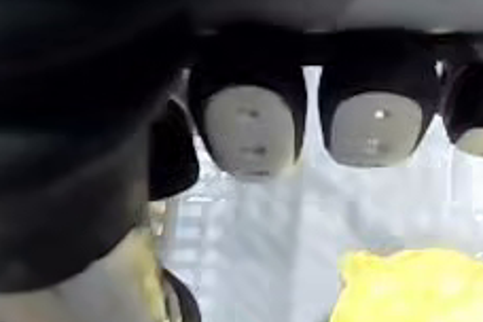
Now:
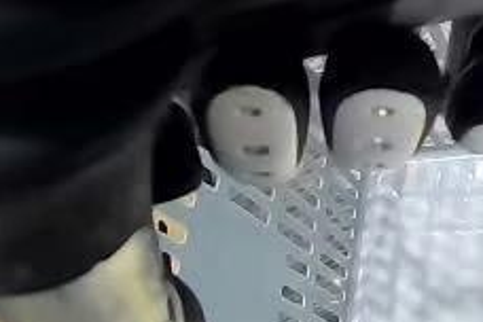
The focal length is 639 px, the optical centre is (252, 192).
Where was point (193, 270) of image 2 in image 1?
hidden
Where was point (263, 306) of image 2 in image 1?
hidden
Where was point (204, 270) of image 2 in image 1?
hidden
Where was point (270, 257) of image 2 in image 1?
hidden
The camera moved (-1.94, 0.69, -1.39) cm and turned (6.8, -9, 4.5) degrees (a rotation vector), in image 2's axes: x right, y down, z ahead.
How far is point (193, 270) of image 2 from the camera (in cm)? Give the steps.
Match in image 1: hidden, so can't triangulate
Estimated depth ~ 25.7 cm
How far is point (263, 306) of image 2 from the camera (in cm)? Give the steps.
Match in image 1: hidden, so can't triangulate
Estimated depth ~ 29.3 cm
